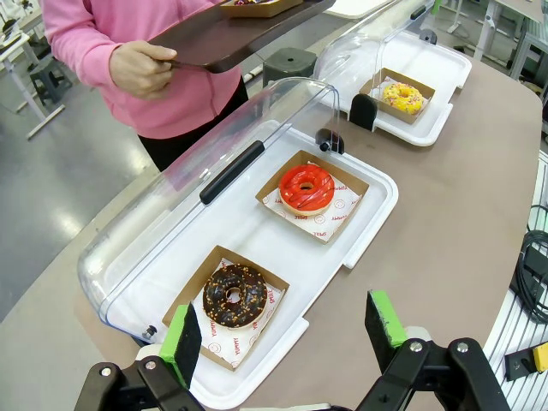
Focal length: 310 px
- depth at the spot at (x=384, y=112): 608mm
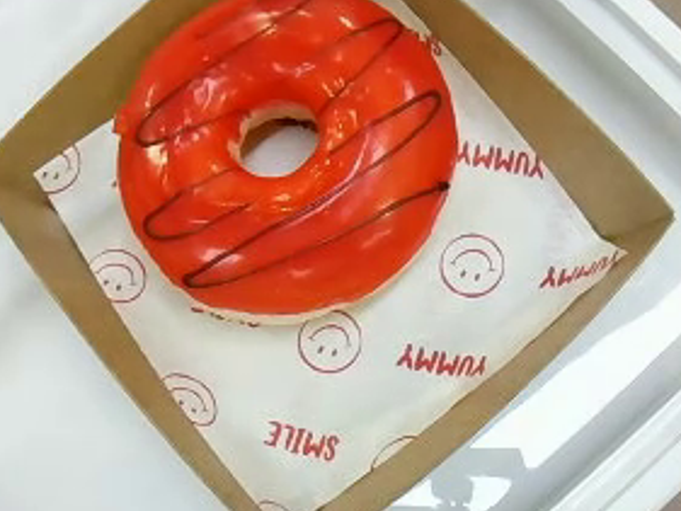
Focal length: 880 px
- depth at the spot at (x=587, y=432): 221mm
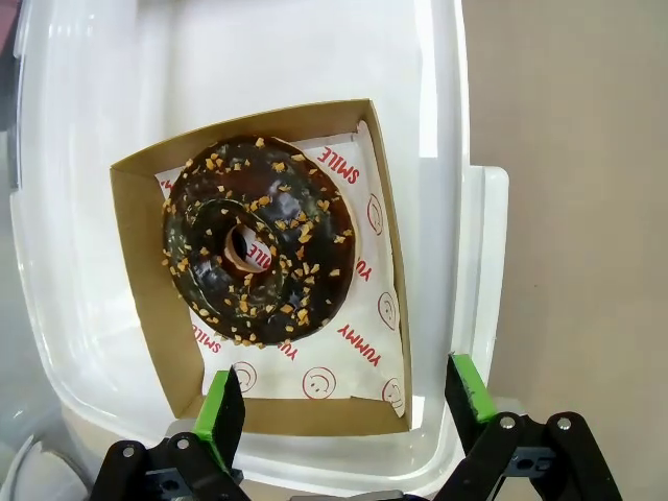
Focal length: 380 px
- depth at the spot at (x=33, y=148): 200mm
